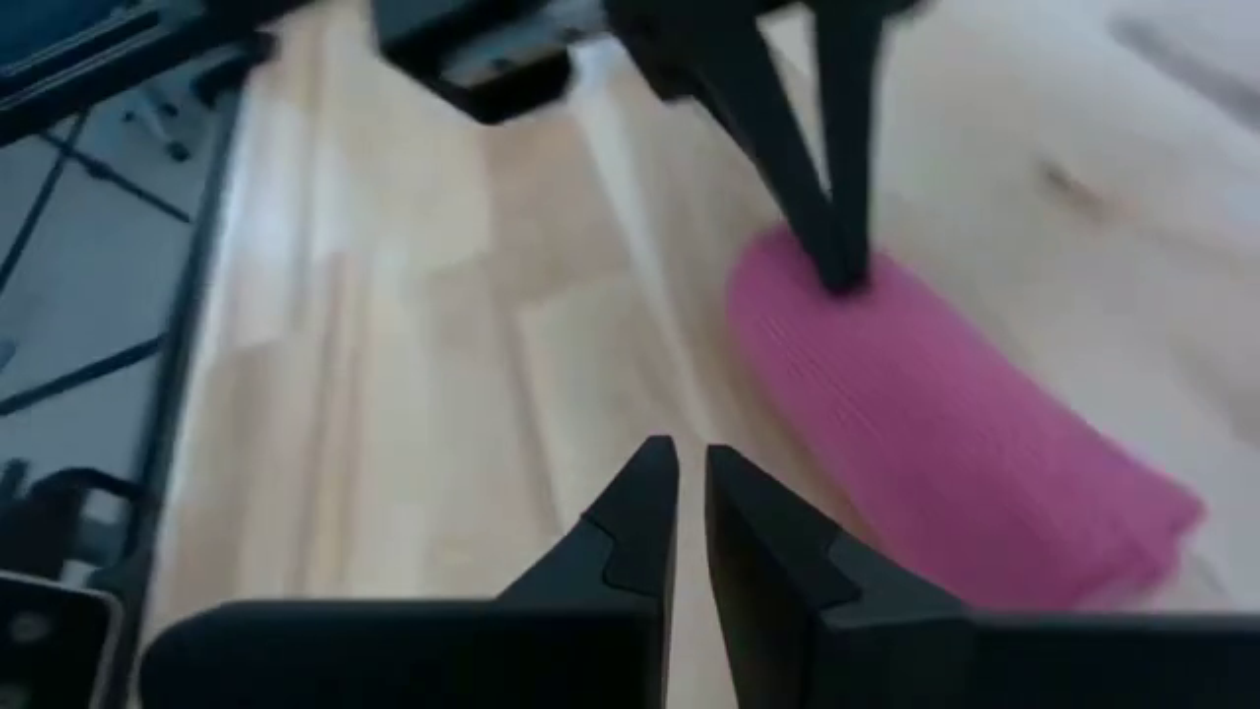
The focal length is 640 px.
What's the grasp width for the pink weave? 1.7in
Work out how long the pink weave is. 3.9in
